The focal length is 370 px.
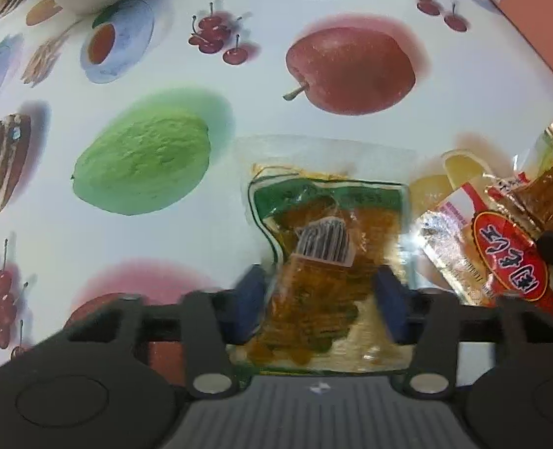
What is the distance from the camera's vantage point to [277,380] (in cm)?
6.5

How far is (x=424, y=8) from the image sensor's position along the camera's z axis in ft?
0.804

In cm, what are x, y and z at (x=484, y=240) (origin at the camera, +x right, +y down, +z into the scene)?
(10.6, 1.0, 16.7)

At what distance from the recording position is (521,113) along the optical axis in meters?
0.199

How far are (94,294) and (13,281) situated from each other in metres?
0.068

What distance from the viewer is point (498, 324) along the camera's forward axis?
0.259 ft

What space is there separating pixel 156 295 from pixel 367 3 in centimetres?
26.1

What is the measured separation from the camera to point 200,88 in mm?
228

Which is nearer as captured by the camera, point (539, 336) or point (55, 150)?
point (539, 336)

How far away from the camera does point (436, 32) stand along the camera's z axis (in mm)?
233

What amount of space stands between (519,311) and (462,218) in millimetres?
104

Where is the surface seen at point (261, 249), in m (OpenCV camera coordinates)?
(-0.008, 0.012, 0.180)

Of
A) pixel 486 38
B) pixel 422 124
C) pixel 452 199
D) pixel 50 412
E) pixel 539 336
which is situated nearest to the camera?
pixel 50 412

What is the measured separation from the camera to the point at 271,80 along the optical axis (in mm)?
225

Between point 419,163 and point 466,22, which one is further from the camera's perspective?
point 466,22

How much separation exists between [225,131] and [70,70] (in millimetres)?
167

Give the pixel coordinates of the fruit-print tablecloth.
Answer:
[224,52]

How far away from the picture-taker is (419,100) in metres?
0.209
